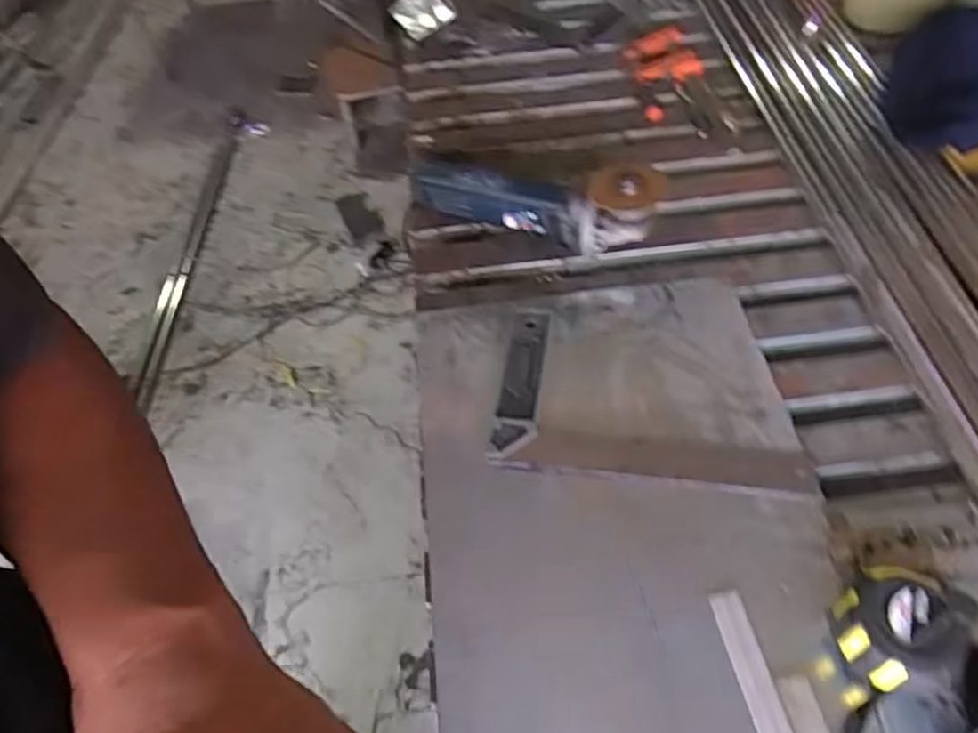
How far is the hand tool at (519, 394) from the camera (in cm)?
68.9
